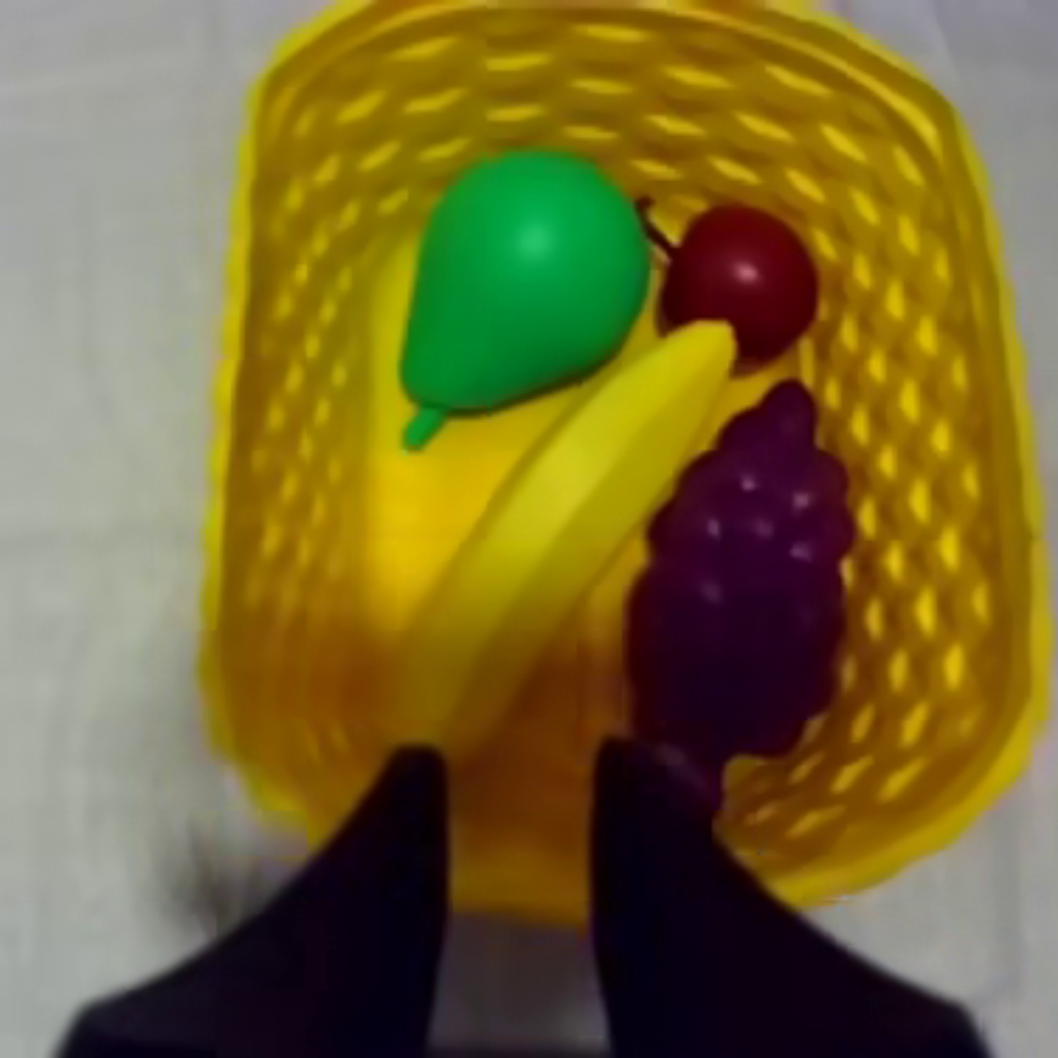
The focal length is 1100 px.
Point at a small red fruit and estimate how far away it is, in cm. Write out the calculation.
Pixel: (744, 274)
Edges: (677, 248), (810, 322)
Size in pixels = √((810 − 677)² + (322 − 248)²) = 152 px
True size ≈ 4.3 cm
Depth = focal length × true size ÷ size in pixels = 1100 × 4.3 ÷ 152 = 31.1 cm
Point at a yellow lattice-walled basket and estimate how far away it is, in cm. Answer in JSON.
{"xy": [994, 426], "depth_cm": 24.2}
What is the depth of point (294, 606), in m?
0.244
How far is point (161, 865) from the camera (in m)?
0.286
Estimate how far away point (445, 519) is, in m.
0.313
